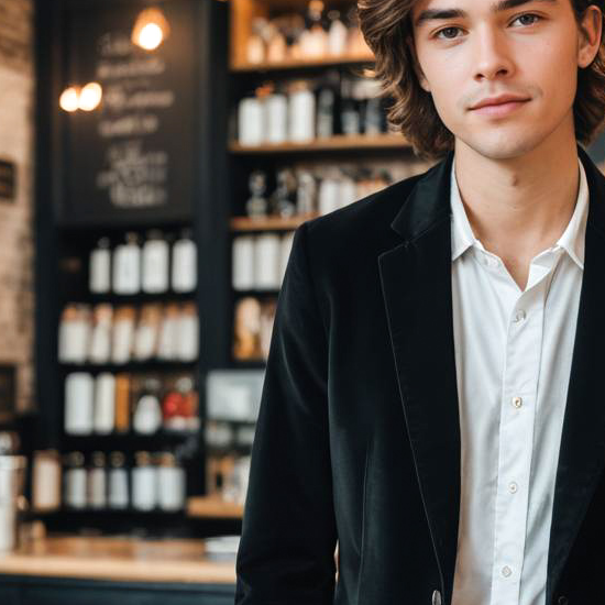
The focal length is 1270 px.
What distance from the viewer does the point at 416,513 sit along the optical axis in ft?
4.43

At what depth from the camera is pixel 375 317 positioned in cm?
143

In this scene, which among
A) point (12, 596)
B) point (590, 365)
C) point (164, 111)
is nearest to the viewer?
point (590, 365)

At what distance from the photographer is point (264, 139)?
19.3 ft

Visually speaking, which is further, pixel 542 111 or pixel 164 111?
pixel 164 111

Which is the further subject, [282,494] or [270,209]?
[270,209]

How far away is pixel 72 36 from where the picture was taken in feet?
20.2

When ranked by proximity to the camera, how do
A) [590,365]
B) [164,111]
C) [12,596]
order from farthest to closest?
[164,111], [12,596], [590,365]

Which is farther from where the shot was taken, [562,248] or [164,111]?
[164,111]

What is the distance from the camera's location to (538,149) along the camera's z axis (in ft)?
4.73

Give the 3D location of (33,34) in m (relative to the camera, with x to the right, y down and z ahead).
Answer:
(-1.29, -1.29, 6.24)

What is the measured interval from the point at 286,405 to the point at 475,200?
0.33 m

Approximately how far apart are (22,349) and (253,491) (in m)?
4.87

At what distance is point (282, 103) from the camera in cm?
586

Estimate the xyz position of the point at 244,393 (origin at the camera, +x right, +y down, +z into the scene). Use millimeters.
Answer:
(-246, 390, 5459)

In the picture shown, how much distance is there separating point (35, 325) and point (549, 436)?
5080 mm

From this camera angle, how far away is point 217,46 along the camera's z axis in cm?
585

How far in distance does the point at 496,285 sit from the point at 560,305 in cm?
8

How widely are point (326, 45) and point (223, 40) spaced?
48 centimetres

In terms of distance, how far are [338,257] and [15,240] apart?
483 centimetres

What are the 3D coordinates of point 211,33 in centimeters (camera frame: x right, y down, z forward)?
(-41, -122, 583)

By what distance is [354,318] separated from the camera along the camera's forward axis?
1436 millimetres

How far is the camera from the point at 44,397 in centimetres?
613
